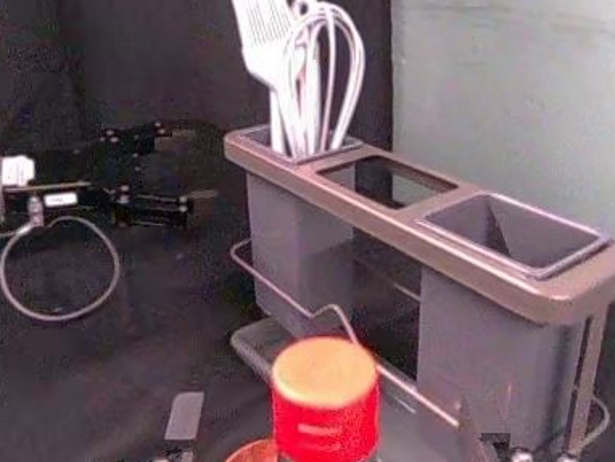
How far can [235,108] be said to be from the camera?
99.4 centimetres

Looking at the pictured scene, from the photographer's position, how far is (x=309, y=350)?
18.5 centimetres

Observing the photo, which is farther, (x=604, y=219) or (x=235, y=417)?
(x=604, y=219)

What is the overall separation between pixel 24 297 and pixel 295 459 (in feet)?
1.370

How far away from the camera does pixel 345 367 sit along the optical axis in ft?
0.581

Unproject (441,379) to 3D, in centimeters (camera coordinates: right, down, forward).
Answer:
(6.1, 6.7, 29.6)

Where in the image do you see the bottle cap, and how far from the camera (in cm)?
(324, 401), 16.5 cm

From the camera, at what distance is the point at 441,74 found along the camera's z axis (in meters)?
0.949

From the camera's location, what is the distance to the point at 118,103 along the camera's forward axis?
902 mm

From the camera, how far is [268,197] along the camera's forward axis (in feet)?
1.237

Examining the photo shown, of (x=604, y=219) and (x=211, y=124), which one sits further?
(x=211, y=124)

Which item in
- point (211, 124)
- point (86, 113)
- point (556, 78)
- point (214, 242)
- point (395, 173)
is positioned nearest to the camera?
point (395, 173)

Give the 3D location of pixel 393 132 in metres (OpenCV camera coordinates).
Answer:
(0.145, -0.166, 1.063)

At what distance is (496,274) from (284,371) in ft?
0.331

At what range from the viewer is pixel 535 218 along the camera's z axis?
0.280 m

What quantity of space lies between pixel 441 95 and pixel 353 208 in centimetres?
71.6

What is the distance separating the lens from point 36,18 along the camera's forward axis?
78.1cm

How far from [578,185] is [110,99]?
0.656 metres
